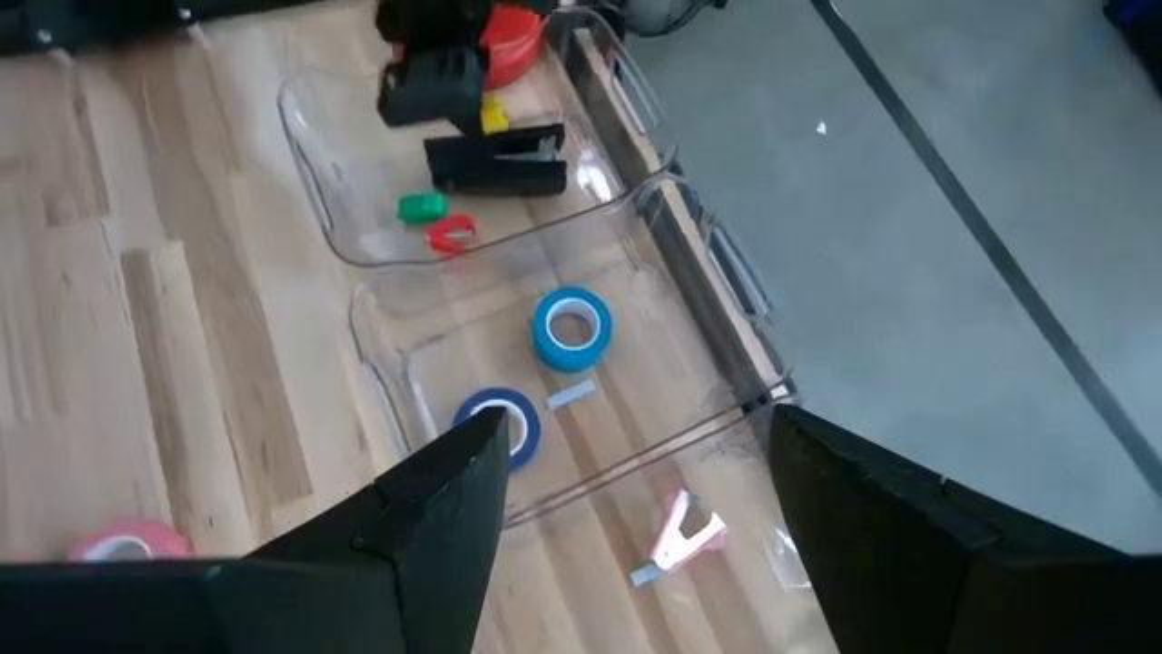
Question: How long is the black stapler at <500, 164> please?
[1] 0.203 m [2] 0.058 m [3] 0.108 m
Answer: 3

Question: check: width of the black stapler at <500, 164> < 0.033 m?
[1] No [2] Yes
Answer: 1

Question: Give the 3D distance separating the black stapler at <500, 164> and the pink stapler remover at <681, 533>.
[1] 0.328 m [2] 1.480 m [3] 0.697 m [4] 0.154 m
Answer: 1

